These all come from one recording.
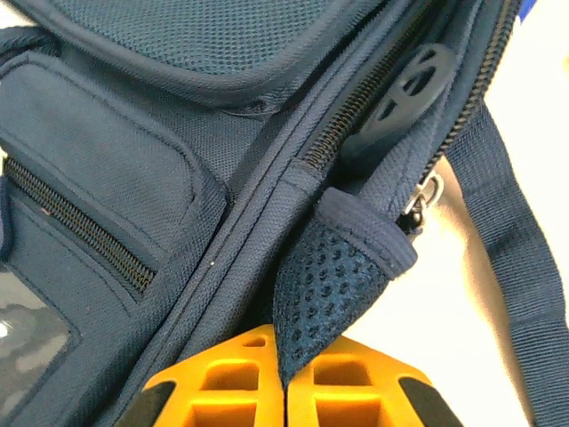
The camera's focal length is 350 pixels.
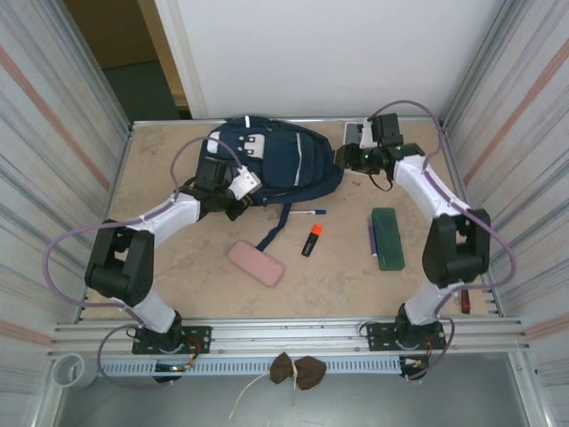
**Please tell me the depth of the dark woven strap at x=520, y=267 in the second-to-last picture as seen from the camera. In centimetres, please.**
15.2cm.

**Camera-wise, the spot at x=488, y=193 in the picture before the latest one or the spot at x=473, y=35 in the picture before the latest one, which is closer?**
The spot at x=473, y=35 in the picture before the latest one.

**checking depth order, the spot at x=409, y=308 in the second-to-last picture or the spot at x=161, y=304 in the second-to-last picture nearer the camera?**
The spot at x=161, y=304 in the second-to-last picture.

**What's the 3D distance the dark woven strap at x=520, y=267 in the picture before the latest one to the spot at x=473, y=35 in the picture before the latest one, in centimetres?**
11.3cm.

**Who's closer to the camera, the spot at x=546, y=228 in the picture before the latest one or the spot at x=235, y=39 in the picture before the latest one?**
The spot at x=235, y=39 in the picture before the latest one.

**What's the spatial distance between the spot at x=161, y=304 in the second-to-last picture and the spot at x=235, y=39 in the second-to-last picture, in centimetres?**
8.0cm.

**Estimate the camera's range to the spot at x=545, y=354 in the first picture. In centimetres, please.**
14.8cm.

